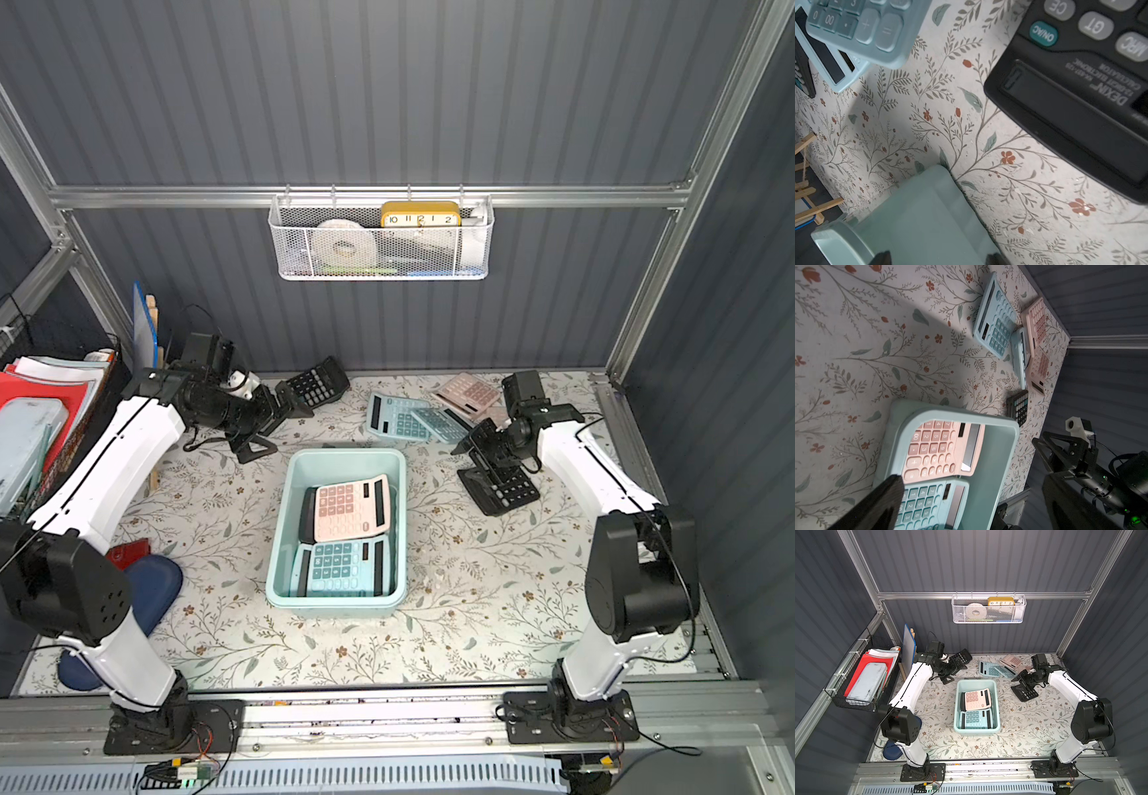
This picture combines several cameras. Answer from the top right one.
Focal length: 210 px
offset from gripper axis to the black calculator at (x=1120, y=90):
0.102 metres to the right / 0.060 metres up.
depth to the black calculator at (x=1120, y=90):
0.120 metres.
